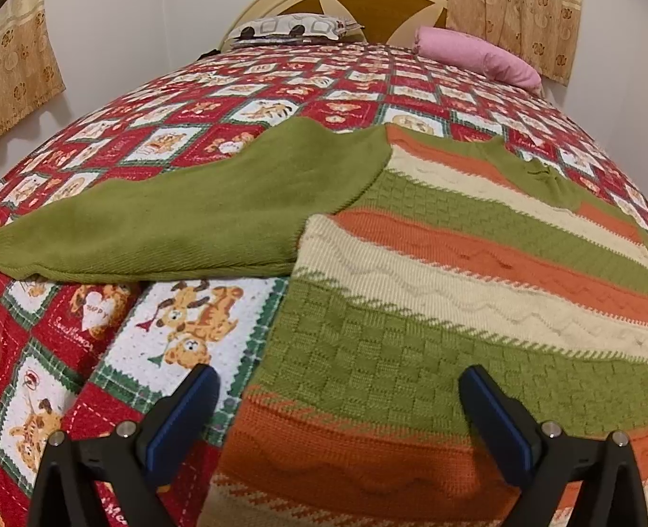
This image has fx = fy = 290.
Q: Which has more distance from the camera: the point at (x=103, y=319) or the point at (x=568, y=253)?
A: point at (x=568, y=253)
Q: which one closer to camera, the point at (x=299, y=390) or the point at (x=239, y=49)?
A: point at (x=299, y=390)
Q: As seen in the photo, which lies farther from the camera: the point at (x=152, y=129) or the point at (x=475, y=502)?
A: point at (x=152, y=129)
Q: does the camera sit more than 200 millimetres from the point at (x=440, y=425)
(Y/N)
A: N
